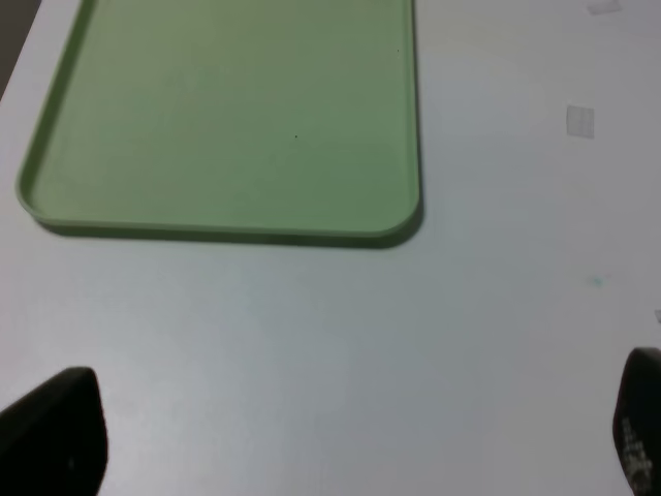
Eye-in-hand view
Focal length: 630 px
Q1. Find the real distance, not the image one, between the point at (509, 233) and the point at (621, 138).
A: 4.9 in
B: 2.8 in
C: 1.6 in
A1. A: 4.9 in

Q2. Need to know the nearer one: the point at (399, 120) or the point at (566, 347).
A: the point at (566, 347)
B: the point at (399, 120)
A2. A: the point at (566, 347)

Q3. Estimate the camera's range to the point at (196, 307).
A: 5.4 in
B: 9.0 in
C: 15.3 in
D: 3.2 in
A3. C: 15.3 in

